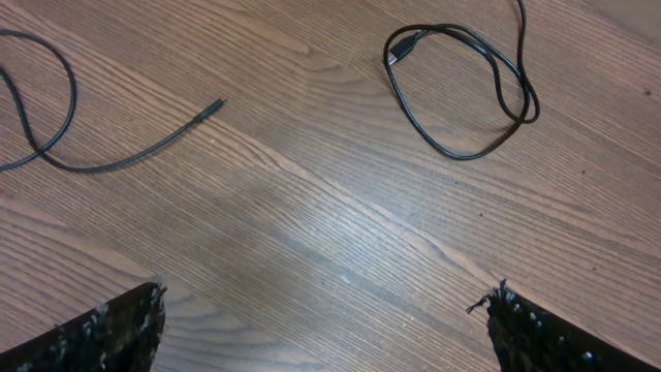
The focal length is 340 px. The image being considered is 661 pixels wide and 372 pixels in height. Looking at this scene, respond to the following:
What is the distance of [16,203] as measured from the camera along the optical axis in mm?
312

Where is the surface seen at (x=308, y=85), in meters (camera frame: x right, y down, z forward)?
(-0.026, -0.111, 0.367)

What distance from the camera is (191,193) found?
13.12 inches

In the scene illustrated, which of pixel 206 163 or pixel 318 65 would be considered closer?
pixel 206 163

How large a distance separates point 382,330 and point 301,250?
114 mm

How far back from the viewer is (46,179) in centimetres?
31.9

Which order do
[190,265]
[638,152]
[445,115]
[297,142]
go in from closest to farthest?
1. [190,265]
2. [297,142]
3. [445,115]
4. [638,152]

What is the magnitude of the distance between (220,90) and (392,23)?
0.21 metres

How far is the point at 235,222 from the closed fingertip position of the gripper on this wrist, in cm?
25.7

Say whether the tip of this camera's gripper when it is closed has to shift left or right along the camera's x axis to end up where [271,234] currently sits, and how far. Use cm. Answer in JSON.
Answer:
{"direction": "left", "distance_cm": 6.0}

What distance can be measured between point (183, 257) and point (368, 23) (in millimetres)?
326

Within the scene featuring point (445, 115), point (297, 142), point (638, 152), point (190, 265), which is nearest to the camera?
point (190, 265)

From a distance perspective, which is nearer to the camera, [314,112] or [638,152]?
[314,112]

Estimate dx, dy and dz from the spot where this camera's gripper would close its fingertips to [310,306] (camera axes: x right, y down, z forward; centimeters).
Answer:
(-2.0, 8.4, 23.5)

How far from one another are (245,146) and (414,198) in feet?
0.61

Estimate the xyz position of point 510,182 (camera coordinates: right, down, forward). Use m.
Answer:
(0.203, -0.005, 0.379)

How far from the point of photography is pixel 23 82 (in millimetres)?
331

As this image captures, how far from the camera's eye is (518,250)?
1.204ft

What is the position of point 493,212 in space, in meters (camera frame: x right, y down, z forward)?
(0.179, 0.028, 0.370)

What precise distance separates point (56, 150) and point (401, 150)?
34.8 cm

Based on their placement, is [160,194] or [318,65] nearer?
[160,194]

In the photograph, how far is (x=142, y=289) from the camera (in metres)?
0.09

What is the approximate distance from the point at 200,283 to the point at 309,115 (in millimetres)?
202

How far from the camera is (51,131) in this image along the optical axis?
0.33 metres

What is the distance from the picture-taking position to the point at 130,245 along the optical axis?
31.9 centimetres

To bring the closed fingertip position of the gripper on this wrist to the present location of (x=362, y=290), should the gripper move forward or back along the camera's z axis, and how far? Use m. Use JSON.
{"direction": "forward", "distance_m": 0.244}

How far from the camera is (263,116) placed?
355 mm
